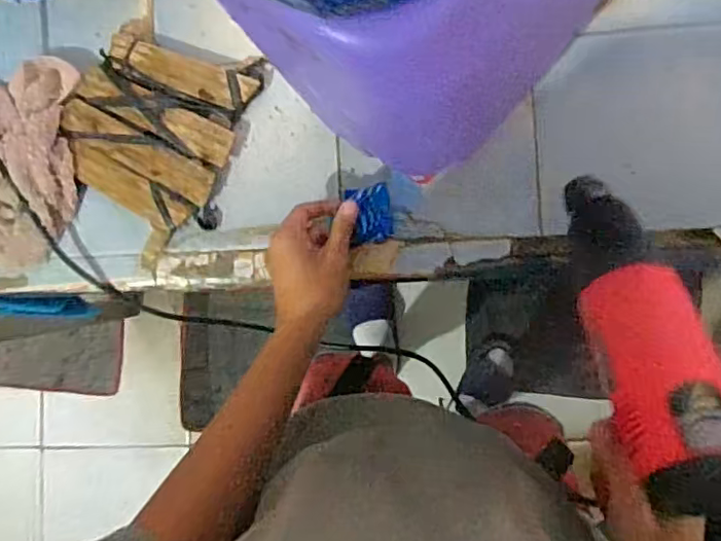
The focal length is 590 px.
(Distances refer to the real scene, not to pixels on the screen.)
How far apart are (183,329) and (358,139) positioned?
1142 mm

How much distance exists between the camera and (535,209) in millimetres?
587

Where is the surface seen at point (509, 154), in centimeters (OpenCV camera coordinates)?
(15.1, -11.8, 58.8)

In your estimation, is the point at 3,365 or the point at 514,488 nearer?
the point at 514,488

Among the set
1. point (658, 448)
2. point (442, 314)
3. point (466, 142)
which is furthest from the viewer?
point (442, 314)

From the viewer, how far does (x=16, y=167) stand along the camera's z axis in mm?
600

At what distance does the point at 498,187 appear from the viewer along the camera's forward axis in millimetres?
591

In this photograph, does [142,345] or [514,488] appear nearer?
[514,488]

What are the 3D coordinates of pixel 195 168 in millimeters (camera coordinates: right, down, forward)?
(-170, -107, 611)

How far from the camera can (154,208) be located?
61.9cm

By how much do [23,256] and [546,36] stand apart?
595 mm

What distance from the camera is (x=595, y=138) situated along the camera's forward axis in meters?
0.60

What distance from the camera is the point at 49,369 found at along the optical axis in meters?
1.56

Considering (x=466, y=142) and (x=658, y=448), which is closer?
(x=658, y=448)

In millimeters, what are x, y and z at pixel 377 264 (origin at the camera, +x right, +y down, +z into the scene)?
(18, -7, 610)

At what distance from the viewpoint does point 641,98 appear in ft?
1.88

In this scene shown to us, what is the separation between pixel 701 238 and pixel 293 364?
40.7 cm

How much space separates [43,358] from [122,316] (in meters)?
0.23

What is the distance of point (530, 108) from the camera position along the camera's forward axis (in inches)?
22.91

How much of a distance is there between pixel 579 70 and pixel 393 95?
0.648ft

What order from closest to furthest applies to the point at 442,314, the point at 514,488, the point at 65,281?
the point at 514,488 < the point at 65,281 < the point at 442,314

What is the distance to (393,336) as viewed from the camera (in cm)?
142.3

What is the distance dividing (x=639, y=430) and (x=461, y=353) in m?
1.09
